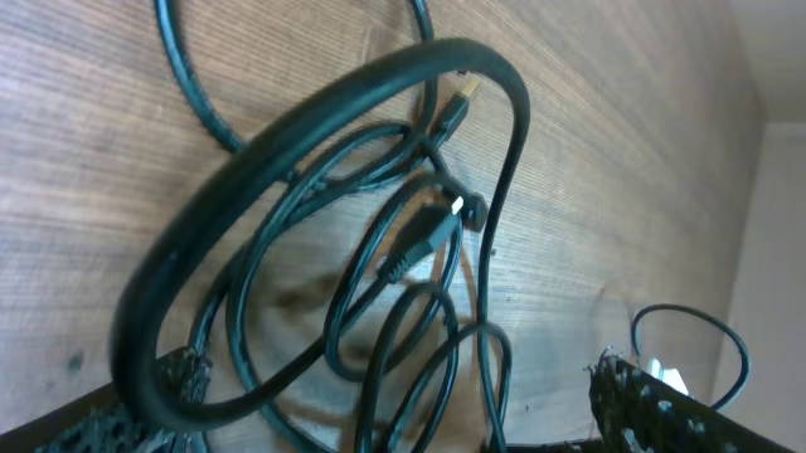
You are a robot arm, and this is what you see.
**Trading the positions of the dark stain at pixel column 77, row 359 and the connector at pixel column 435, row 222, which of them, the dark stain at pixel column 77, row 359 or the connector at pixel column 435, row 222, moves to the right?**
The dark stain

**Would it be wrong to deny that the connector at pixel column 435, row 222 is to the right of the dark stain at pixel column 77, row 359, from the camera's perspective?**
Yes

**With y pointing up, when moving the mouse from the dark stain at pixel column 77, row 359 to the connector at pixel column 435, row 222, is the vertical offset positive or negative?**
Positive

